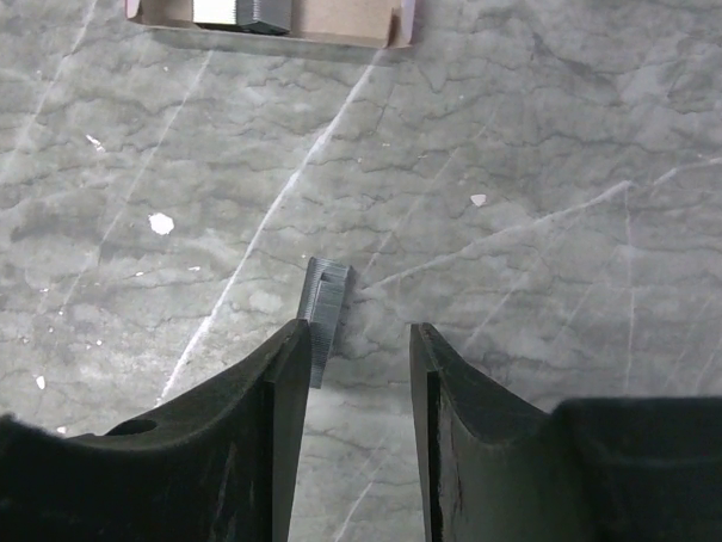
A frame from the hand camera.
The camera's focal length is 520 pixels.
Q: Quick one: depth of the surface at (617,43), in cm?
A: About 14.8 cm.
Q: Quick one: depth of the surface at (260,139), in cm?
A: About 15.6 cm.
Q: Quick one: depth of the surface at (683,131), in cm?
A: About 15.2 cm.
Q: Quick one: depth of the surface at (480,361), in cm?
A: About 16.8 cm.
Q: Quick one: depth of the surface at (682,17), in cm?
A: About 14.6 cm.
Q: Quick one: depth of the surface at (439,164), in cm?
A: About 15.6 cm.
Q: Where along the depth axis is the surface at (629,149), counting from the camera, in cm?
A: Approximately 15.3 cm.
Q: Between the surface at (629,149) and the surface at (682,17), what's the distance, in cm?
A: Around 4.0 cm, point to point.
